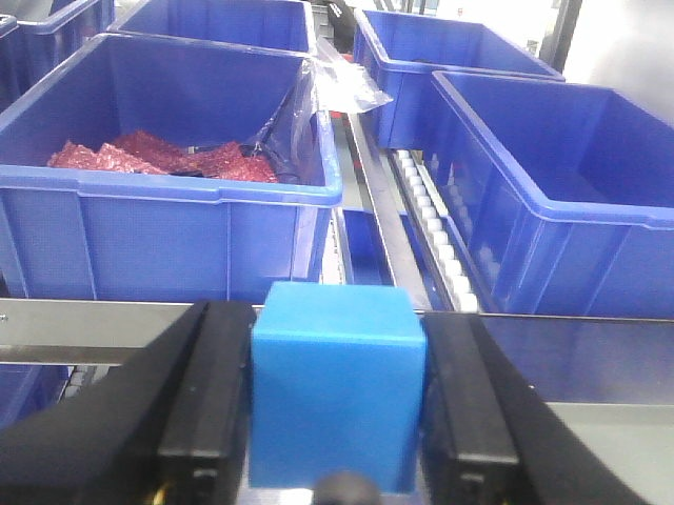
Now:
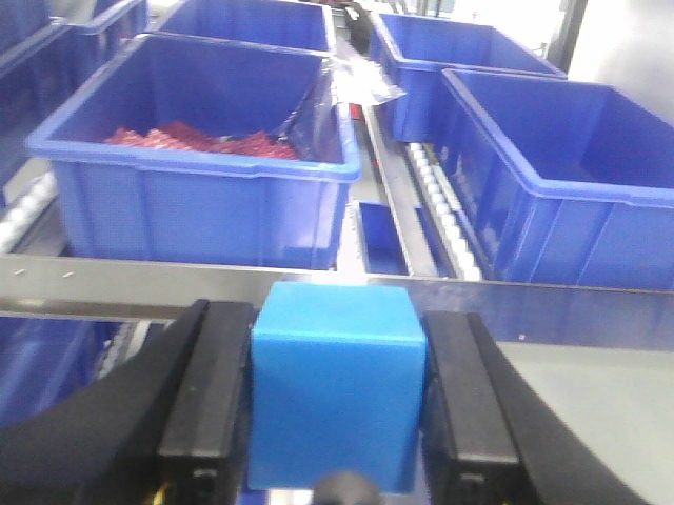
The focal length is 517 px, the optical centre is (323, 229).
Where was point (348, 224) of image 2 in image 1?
[329, 247]
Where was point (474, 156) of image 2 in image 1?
[468, 166]
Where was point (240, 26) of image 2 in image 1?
[214, 25]
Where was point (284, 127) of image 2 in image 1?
[260, 136]
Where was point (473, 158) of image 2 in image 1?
[467, 168]
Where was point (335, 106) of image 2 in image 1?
[315, 115]
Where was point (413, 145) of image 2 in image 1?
[401, 152]
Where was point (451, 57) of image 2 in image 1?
[439, 57]
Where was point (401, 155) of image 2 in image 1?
[388, 161]
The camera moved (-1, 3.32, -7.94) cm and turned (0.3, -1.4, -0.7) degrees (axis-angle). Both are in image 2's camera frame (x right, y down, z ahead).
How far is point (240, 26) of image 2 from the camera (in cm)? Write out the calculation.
In image 1: (214, 25)
Lens distortion: small
Without the rotation = (214, 25) rotated by (-0.3, 1.4, 0.7) degrees = (230, 28)
Parallax in x = 230 - 240 = -10 px
Pixels from centre = 230 - 323 = -93 px
Depth = (focal length × move right - pixels from centre × move ahead) / parallax = (517 × (-1) - (-93) × (-7.94)) / (-10) = (-517 - 738.42) / (-10) = -1255.42 / (-10) = 125.5 cm
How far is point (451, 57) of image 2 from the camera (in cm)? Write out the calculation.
In image 1: (439, 57)
Lens distortion: small
Without the rotation = (439, 57) rotated by (-0.3, 1.4, 0.7) degrees = (454, 61)
Parallax in y = 61 - 57 = 4 px, too small to triangulate
Depth ≈ 135.8 cm
